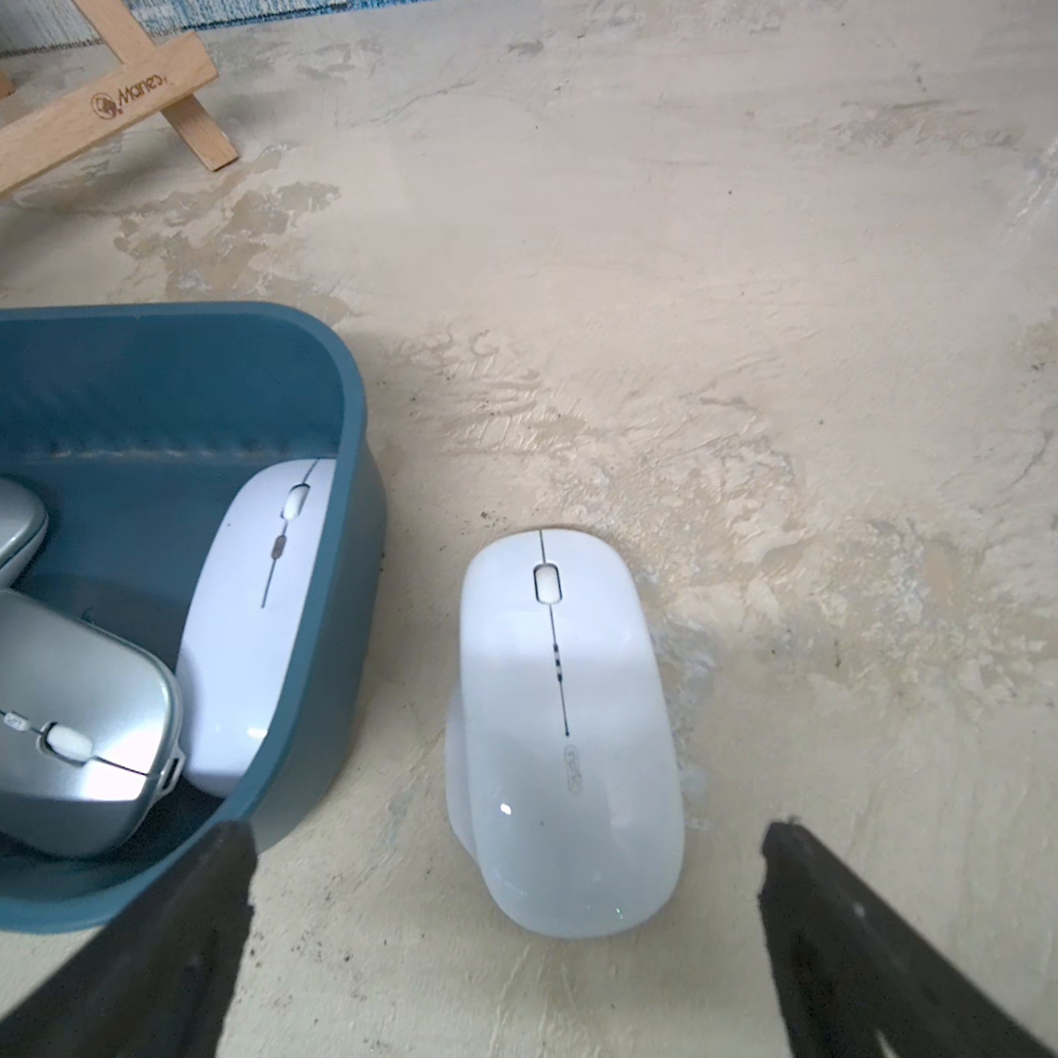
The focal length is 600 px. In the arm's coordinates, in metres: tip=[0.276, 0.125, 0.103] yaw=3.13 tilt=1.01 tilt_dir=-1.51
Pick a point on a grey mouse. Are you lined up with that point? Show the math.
Grey mouse: at (54, 755)
Going straight down, the gripper lands at: (540, 881)
Error right in the picture ~ -0.143 m
Error up in the picture ~ 0.030 m
Picture right, in the arm's axes = (cos(yaw), sin(yaw)) = (cos(3.13), sin(3.13)) = (-1.000, 0.012)
Picture up, in the arm's axes = (-sin(yaw), cos(yaw)) = (-0.012, -1.000)
Move = error right * picture right + error up * picture up = -0.143 * (-1.000, 0.012) + 0.030 * (-0.012, -1.000) = (0.143, -0.032) m
Target = tip + move = (0.276, 0.125) + (0.143, -0.032) = (0.419, 0.093) m
Distance to move = sqrt(0.143**2 + (-0.032)**2) = 0.147 m
Lined up (within 0.02 m)? 0.147 >= 0.02, so no
